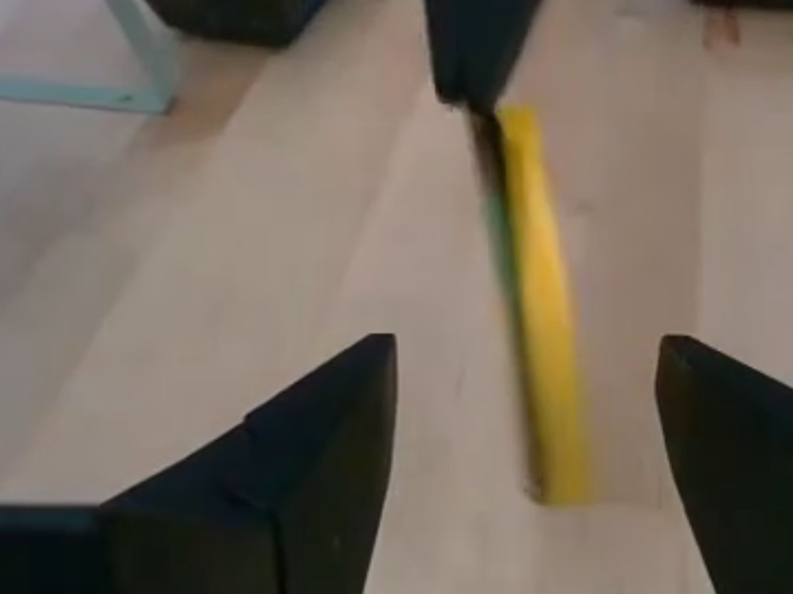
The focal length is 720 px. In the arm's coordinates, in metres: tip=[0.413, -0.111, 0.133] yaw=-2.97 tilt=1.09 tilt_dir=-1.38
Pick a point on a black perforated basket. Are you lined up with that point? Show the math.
Black perforated basket: at (224, 3)
Spot straight below the gripper: (524, 419)
Offset right in the picture ≈ -0.143 m
Offset up in the picture ≈ 0.299 m
Picture right, in the arm's axes = (cos(yaw), sin(yaw)) = (cos(-2.97), sin(-2.97)) = (-0.985, -0.171)
Picture up, in the arm's axes = (-sin(yaw), cos(yaw)) = (0.171, -0.985)
Move = offset right × picture right + offset up × picture up = -0.143 × (-0.985, -0.171) + 0.299 × (0.171, -0.985) = (0.192, -0.270) m
Target = tip + move = (0.413, -0.111) + (0.192, -0.270) = (0.605, -0.381) m
Distance to move = √(0.192² + (-0.270)²) = 0.331 m
Lined up (within 0.02 m)? 0.331 ≥ 0.02, so no
